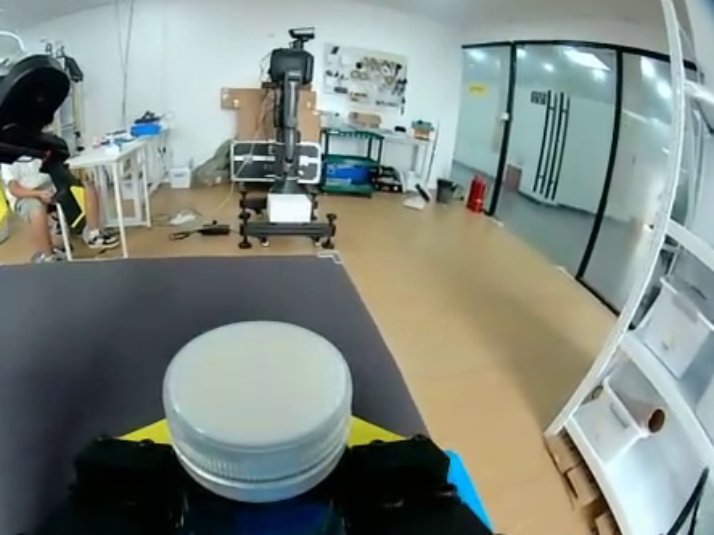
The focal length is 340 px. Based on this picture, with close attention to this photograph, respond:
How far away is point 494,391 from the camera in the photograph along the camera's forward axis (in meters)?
1.42

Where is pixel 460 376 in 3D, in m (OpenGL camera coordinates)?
(0.502, -0.489, -1.482)

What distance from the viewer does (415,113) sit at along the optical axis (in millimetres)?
4190

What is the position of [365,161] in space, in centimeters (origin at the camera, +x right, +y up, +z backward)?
(14.2, 125.1, -391.4)

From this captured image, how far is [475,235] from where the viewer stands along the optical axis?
126.82 inches

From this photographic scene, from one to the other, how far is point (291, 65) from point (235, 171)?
1.57 meters

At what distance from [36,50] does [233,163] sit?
3.33 m

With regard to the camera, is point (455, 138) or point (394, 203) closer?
point (394, 203)

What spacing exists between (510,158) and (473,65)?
1.45m

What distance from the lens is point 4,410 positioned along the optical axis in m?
0.17

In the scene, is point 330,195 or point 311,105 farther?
point 330,195

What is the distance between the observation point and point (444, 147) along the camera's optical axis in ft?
14.80

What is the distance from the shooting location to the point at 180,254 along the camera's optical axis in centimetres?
210.9

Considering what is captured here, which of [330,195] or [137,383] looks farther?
[330,195]

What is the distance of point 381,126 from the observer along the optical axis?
4.15m

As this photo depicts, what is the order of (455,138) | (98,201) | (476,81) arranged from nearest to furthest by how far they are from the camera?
(98,201) < (476,81) < (455,138)

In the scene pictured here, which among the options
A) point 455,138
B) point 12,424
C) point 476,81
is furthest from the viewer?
point 455,138

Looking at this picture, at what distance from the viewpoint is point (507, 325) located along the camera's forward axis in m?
1.92

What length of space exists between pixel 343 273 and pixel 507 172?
152.05 inches

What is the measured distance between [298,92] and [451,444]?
2.18 metres

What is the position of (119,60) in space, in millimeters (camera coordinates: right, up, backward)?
(-2574, 2586, -2737)

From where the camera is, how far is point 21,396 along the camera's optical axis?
19.7 centimetres

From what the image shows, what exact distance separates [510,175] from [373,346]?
3.94 meters
